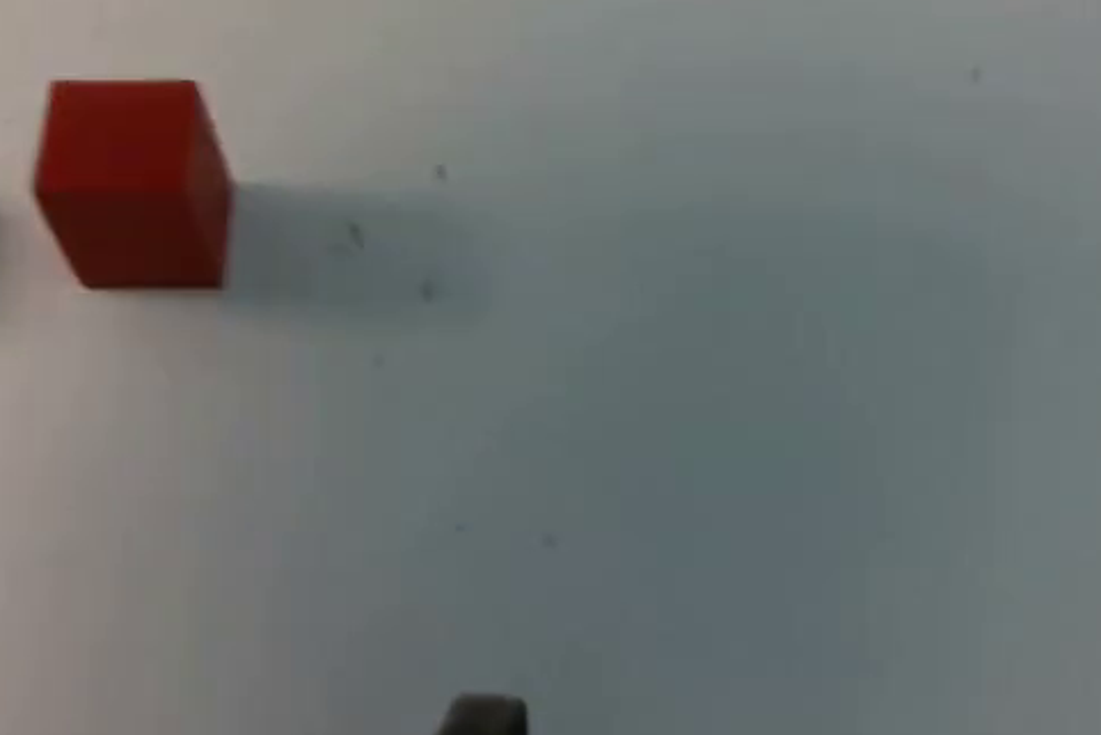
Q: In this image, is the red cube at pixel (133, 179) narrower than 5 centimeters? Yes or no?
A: No.
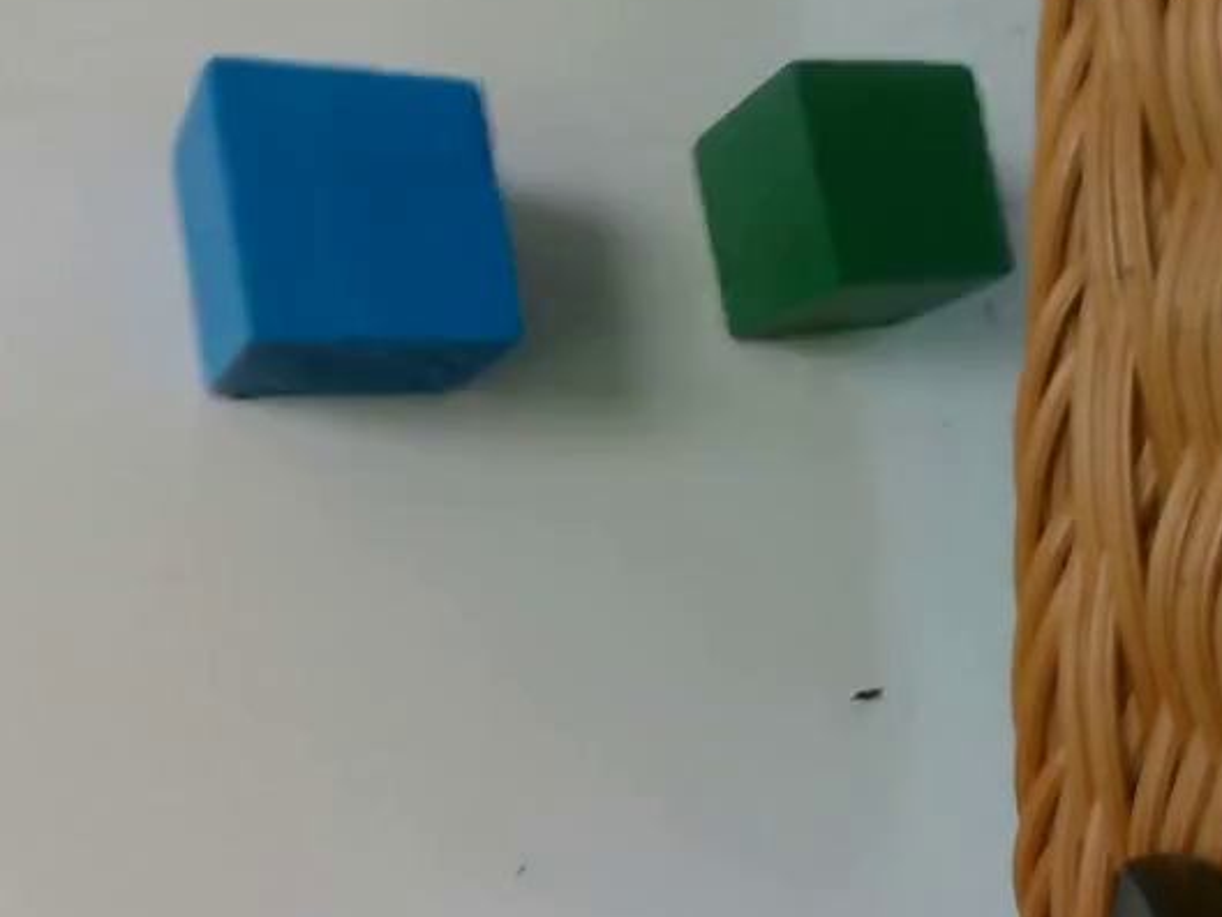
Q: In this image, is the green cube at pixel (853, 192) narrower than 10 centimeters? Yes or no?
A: Yes.
